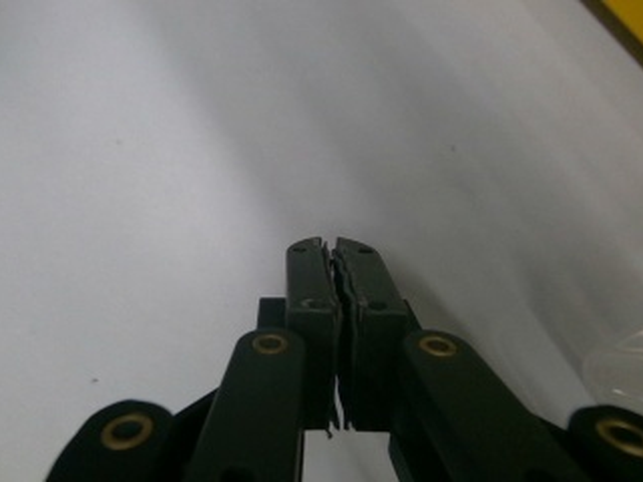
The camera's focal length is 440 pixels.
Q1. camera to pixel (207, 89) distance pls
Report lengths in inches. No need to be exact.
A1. The depth is 6 in.

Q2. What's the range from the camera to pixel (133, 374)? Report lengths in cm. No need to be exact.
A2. Its depth is about 12 cm.

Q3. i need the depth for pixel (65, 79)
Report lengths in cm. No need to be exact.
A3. Looks like 14 cm.

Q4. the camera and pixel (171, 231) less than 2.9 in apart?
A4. no

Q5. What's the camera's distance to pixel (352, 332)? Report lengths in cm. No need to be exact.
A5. Around 8 cm.

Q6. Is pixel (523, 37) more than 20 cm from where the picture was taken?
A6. no

